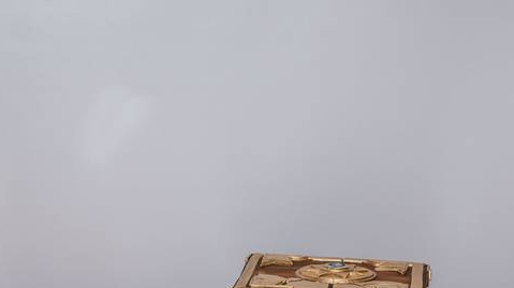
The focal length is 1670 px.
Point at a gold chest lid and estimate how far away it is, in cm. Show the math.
Position in the image: (332, 278)
Edge pixels: (241, 274), (428, 281)
Apparent size = sqrt((428 - 241)^2 + (281 - 274)^2) = 187 px
Real size ≈ 22.7 cm
Distance from the camera = focal length * real size / apparent size = 1670 * 22.7 / 187 = 202.7 cm
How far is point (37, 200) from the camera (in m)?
2.52
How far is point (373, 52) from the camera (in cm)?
245.4
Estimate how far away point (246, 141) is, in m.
2.49
